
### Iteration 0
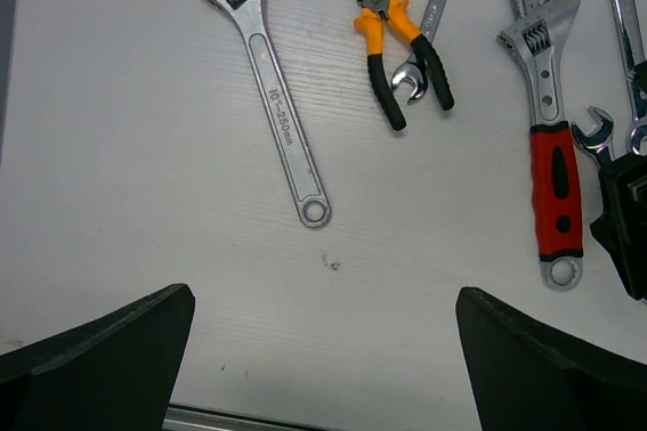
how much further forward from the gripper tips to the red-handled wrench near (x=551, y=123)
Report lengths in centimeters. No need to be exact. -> Approx. 21 cm

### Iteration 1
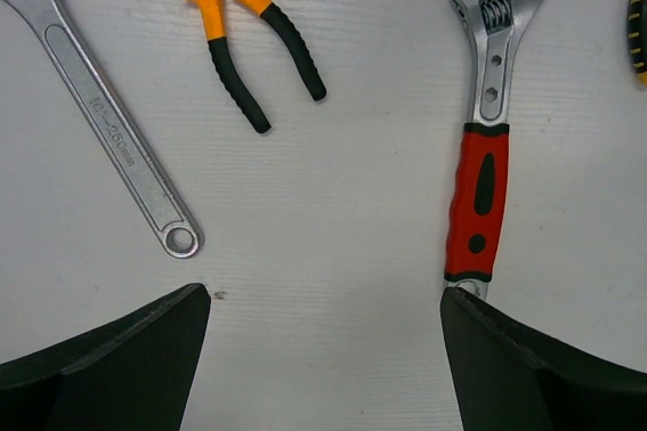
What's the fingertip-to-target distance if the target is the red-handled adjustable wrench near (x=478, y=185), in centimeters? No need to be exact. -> Approx. 18 cm
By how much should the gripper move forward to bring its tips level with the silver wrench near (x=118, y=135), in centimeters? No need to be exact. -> Approx. 14 cm

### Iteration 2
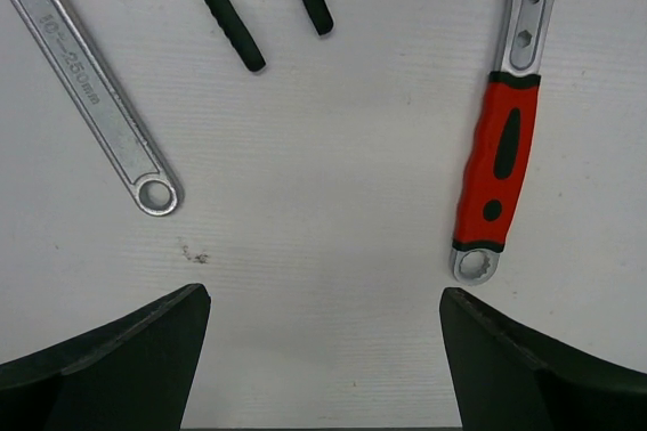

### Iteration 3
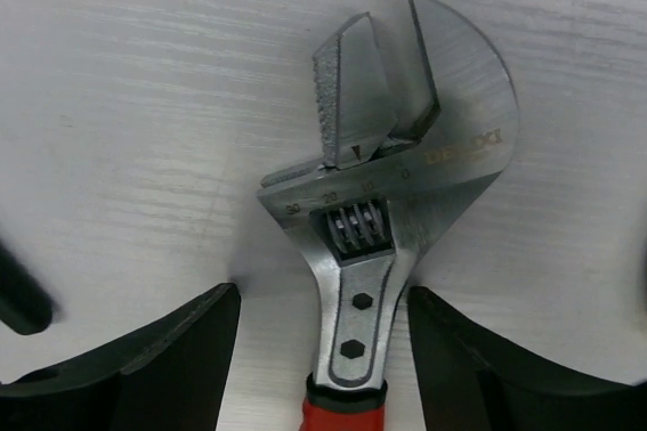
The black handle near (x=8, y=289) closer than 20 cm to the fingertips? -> Yes
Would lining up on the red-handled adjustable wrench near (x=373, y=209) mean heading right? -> Yes
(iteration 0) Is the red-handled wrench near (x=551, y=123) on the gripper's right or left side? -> Right
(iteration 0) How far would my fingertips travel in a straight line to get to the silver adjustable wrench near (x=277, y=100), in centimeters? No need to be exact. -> Approx. 24 cm
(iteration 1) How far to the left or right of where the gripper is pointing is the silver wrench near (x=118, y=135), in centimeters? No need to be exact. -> Left by 13 cm
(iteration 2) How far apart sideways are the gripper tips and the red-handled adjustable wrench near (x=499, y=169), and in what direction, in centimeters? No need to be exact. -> Right by 10 cm
